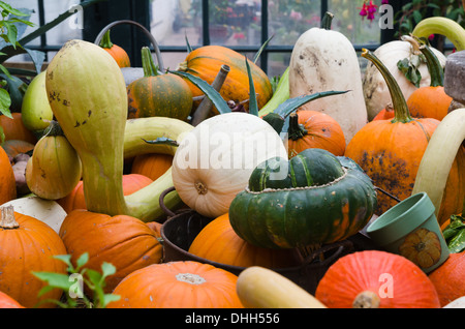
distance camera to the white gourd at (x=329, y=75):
189cm
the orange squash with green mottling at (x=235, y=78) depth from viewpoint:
202cm
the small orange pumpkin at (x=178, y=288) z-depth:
112cm
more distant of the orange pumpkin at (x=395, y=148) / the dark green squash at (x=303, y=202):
the orange pumpkin
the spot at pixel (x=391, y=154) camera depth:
155cm
